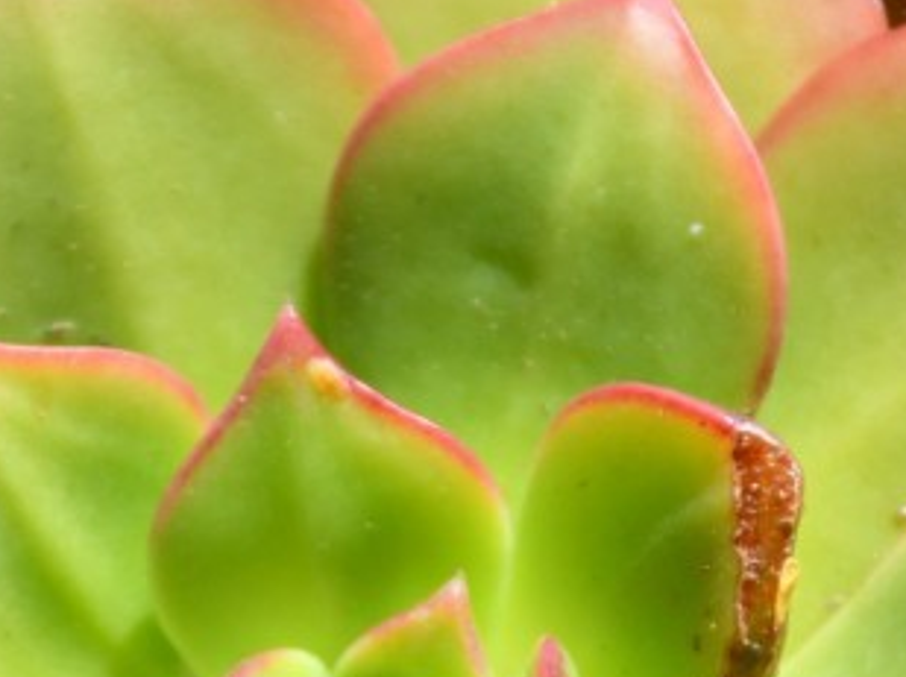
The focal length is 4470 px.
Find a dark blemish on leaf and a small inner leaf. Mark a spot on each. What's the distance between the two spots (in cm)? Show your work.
Dark blemish on leaf: pixel (752, 584), depth ≈ 18.9 cm
Small inner leaf: pixel (558, 230), depth ≈ 19.7 cm
Difference in the image plane ≈ 1.8 cm
Depth difference = 19.7 - 18.9 = 0.8 cm
Distance = sqrt(difference in the image plane^2 + depth difference^2) = sqrt(1.8^2 + 0.8^2) = 2.0 cm
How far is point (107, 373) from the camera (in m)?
0.196
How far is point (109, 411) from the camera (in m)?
0.197
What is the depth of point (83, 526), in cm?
19.9
